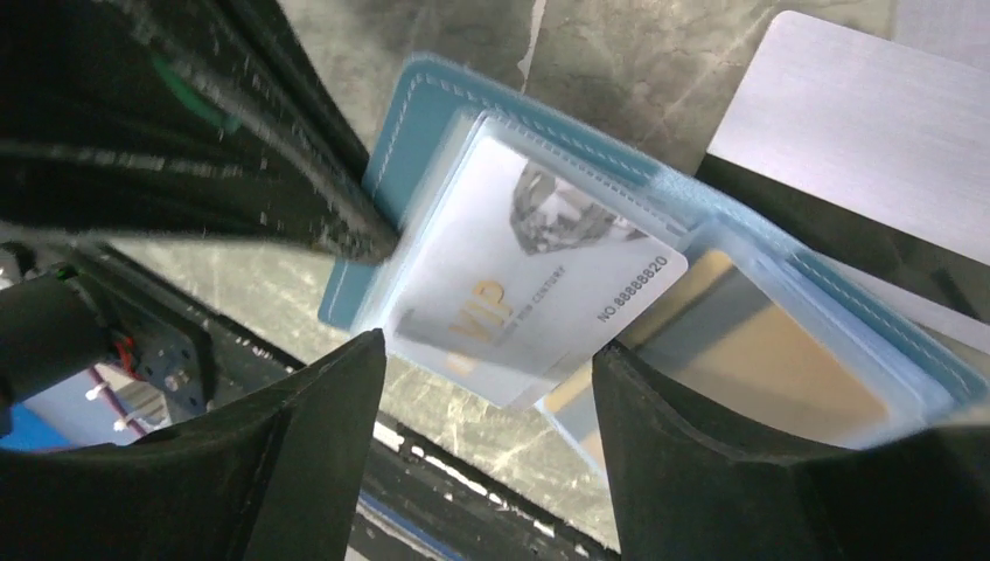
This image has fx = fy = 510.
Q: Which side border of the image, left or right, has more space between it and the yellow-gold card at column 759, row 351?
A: Left
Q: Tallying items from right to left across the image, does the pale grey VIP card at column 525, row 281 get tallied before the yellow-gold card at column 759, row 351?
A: No
